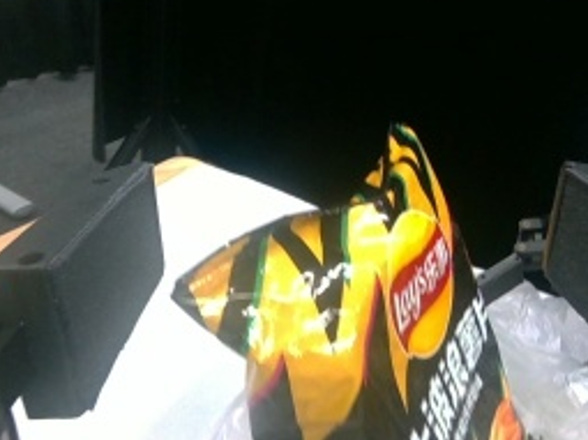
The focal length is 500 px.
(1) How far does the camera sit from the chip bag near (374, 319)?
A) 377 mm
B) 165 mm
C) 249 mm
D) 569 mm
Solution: B)
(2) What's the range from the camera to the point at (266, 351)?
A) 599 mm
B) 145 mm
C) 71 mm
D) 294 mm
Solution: B)
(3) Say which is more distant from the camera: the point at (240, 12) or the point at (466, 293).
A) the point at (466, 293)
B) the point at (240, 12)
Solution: B)
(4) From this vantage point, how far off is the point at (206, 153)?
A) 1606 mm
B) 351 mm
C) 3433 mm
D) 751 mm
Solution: A)
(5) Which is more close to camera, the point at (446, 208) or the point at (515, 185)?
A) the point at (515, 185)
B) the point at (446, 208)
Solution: B)
